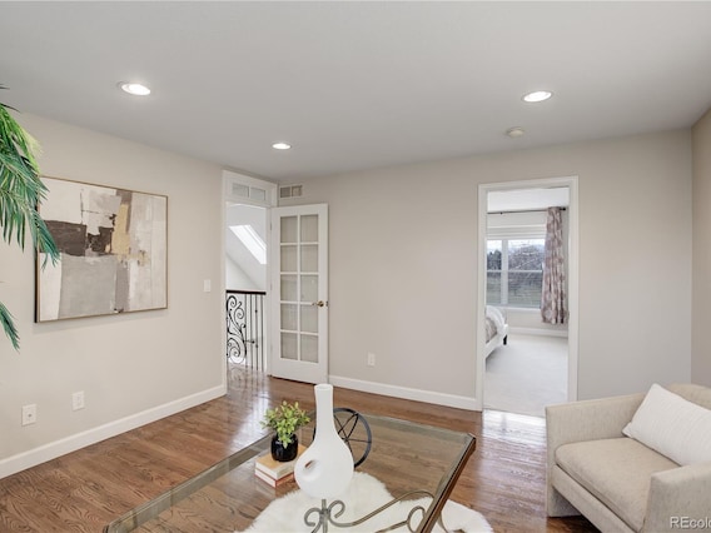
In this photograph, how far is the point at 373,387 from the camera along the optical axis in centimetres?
417

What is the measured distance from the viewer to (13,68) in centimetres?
196

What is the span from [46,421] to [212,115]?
2384 millimetres

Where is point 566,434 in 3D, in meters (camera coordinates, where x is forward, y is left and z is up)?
(2.04, -1.09, -0.87)

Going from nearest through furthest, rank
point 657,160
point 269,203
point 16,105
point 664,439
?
point 664,439, point 16,105, point 657,160, point 269,203

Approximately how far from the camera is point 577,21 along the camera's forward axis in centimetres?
164

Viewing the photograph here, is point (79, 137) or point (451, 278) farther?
point (451, 278)

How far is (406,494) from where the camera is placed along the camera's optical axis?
1754 mm

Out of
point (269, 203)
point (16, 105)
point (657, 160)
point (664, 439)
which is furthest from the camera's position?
point (269, 203)

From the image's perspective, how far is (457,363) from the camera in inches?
148

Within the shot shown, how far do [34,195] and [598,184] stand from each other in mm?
3770

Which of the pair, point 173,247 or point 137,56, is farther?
point 173,247

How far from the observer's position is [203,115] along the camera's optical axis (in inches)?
104

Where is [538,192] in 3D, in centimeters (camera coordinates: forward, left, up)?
(590, -275, 112)

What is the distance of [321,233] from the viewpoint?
440cm

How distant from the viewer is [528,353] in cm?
610

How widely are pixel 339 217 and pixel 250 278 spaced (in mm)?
3148

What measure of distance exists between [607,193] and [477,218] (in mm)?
1032

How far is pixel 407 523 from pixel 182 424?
7.90 feet

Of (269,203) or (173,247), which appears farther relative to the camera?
(269,203)

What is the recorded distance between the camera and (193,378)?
3723mm

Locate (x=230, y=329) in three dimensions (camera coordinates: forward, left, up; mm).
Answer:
(5687, 1827, -925)

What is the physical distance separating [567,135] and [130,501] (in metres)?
3.89
